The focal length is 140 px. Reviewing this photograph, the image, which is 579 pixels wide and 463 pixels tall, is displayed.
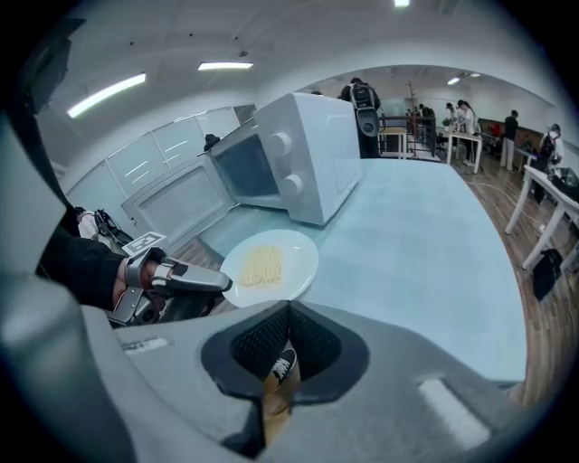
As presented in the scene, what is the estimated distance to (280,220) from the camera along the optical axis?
1.234 feet

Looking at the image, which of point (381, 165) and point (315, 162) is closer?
point (315, 162)

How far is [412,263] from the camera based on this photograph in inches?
6.85

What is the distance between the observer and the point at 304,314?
8.5 centimetres

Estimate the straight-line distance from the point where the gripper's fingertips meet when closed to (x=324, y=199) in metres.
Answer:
0.201

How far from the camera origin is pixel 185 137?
2.186 m

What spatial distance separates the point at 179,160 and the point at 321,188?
3545 mm

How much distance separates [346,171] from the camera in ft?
1.022

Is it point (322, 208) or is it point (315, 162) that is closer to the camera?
point (315, 162)

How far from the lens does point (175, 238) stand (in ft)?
1.307

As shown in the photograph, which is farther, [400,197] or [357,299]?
[400,197]

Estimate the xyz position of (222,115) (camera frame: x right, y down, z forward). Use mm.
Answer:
(-1819, -3063, 2654)

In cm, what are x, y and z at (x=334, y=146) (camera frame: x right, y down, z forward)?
(8.6, -17.5, 24.3)

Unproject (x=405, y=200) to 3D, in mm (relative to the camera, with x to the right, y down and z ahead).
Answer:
(300, -86, 293)

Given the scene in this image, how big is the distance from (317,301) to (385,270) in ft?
0.383

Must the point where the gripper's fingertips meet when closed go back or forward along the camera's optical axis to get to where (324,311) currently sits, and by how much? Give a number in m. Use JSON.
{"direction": "back", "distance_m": 0.021}

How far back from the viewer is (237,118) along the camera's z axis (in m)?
3.106

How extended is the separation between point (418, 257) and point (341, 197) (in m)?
0.209

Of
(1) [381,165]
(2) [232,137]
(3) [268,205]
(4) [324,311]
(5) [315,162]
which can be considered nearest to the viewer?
(4) [324,311]

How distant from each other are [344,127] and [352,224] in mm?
234

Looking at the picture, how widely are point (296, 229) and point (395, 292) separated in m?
0.237

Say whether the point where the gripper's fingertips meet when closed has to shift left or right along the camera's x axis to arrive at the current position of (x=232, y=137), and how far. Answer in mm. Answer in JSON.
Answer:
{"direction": "left", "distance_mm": 153}

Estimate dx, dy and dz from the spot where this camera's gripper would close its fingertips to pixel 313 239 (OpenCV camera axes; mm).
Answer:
(52, -40, 178)

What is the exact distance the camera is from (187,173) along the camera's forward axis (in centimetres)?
38.2

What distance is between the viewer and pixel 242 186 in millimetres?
455

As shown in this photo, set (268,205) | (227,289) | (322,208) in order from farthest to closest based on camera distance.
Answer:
(268,205) → (322,208) → (227,289)

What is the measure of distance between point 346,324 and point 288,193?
0.242 meters
